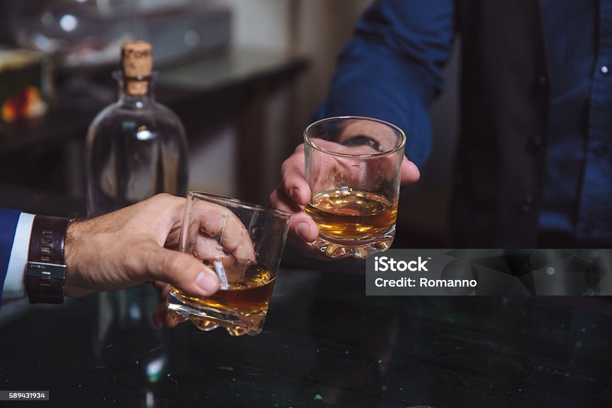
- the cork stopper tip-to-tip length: 0.049 m.
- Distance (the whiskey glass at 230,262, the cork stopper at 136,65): 0.282 m.
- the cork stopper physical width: 0.029 m.
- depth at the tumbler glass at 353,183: 0.807 m.
